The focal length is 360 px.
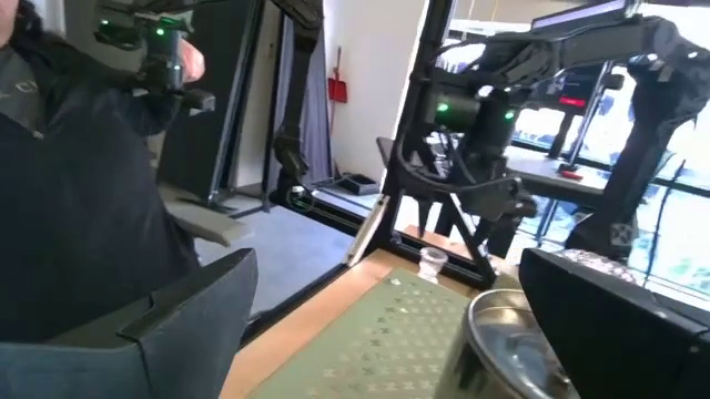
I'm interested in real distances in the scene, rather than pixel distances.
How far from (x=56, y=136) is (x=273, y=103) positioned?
2.327m

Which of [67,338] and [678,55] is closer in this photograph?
[67,338]

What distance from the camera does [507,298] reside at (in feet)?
0.482

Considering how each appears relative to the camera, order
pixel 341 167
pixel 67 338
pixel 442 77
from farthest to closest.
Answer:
pixel 341 167, pixel 442 77, pixel 67 338

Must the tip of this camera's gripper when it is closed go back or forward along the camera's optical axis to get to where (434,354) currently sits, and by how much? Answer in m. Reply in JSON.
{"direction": "forward", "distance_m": 0.132}

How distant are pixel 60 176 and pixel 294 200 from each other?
404 millimetres

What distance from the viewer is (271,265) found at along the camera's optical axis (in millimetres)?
2028

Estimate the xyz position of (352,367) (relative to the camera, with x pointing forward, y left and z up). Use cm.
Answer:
(21.2, 0.6, -9.9)

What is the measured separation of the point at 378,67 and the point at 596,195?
2678mm

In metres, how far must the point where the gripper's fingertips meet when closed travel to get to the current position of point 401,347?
0.154

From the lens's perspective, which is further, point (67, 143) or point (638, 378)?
point (67, 143)

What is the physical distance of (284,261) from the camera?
2.112 m

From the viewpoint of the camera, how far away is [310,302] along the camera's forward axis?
0.515 meters

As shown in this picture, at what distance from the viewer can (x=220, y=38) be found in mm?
2454

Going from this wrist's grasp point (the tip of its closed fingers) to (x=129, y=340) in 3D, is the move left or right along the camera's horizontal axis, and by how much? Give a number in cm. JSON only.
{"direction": "left", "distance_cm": 4.8}

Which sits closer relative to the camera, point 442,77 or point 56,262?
point 442,77

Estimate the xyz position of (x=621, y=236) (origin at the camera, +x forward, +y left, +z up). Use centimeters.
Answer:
(52.4, -38.1, -5.4)

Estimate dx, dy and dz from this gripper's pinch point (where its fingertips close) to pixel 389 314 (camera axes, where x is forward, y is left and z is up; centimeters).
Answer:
(16.2, -1.0, -6.8)

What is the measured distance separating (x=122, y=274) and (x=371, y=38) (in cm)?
322.2

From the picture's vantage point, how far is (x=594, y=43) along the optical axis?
42.3 cm

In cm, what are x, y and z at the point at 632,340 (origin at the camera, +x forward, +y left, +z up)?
(6.9, -5.2, -2.7)

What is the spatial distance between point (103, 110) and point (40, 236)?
0.218 m

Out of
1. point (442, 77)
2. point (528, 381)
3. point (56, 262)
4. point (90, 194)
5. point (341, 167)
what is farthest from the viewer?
point (341, 167)

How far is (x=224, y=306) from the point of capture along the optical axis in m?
0.085

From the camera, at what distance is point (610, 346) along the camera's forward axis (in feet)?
0.242

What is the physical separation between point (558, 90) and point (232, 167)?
87.25 inches

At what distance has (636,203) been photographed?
51.9 centimetres
